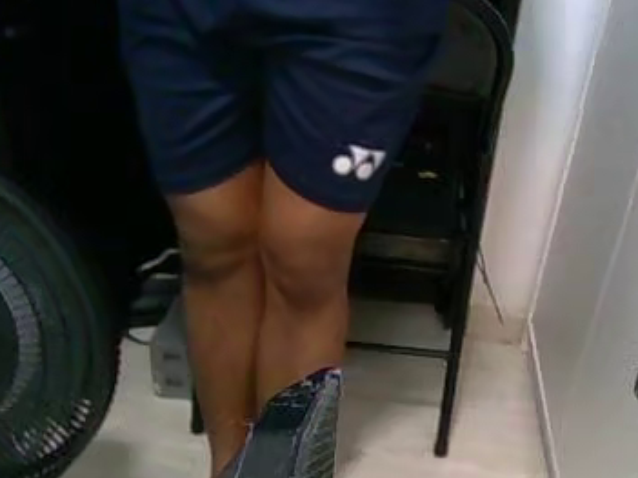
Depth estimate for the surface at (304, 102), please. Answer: roughly 74.5 centimetres
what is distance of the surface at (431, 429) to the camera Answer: roughly 122.0 centimetres
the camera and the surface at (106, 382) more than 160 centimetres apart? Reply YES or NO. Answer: NO
